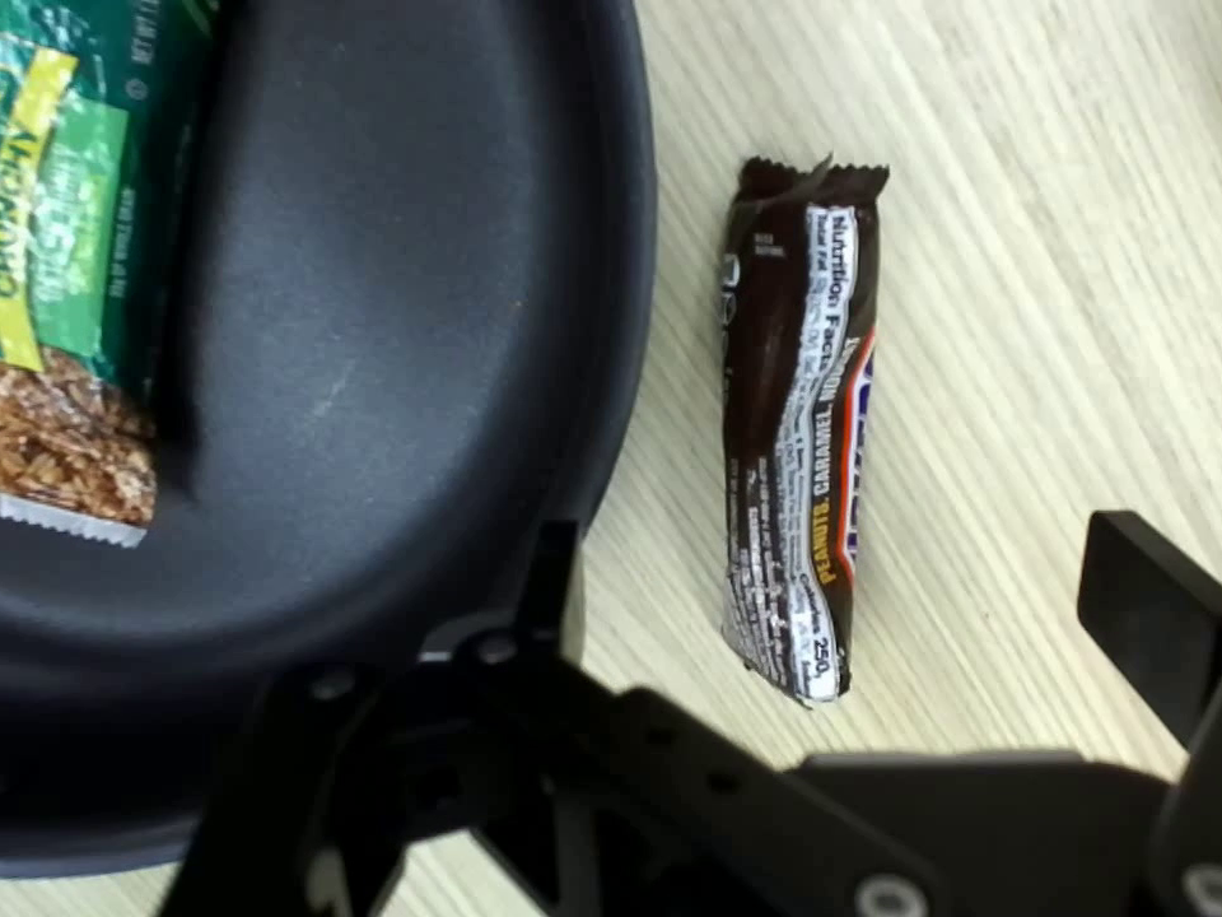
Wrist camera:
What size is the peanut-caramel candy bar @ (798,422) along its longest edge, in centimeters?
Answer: 11.6
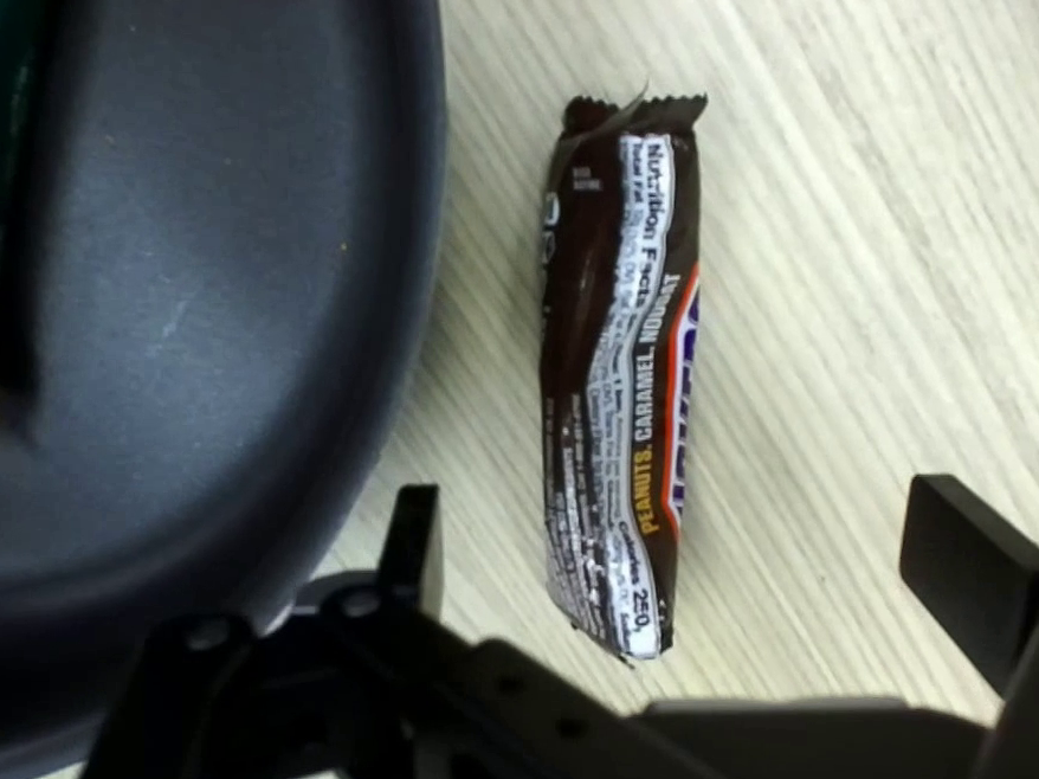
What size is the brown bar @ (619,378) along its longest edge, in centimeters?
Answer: 11.7
